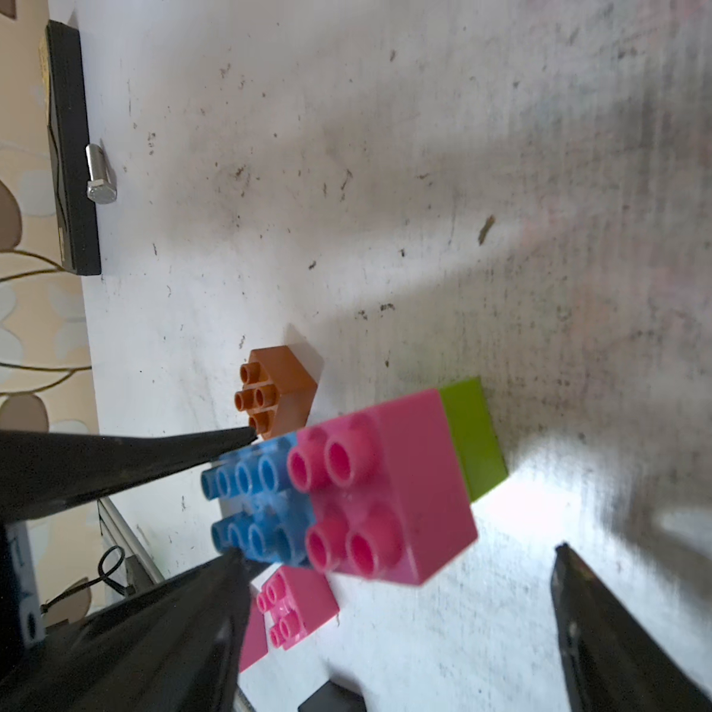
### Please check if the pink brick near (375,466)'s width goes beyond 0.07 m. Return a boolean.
false

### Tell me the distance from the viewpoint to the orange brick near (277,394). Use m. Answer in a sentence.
Looking through the camera, the orange brick near (277,394) is about 0.177 m away.

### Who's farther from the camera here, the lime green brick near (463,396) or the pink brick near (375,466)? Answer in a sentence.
Between the lime green brick near (463,396) and the pink brick near (375,466), the more distant from the lens is the lime green brick.

